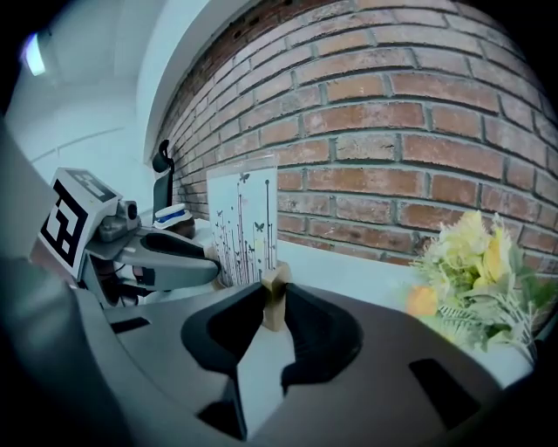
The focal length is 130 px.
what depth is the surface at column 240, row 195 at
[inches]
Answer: 4.5in
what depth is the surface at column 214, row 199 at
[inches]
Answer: 5.2in
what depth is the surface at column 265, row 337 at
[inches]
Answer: 3.8in
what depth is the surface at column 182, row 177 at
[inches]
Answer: 29.2in
